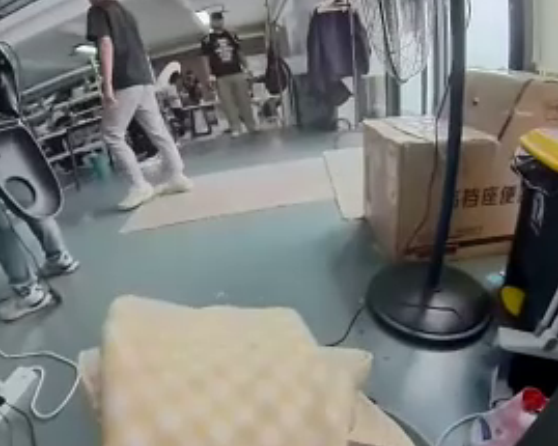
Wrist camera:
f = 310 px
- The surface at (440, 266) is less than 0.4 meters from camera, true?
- No
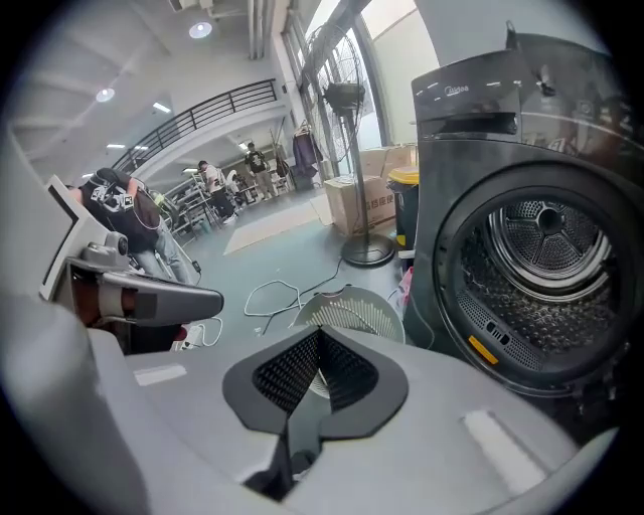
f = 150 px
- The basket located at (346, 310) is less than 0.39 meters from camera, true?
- No
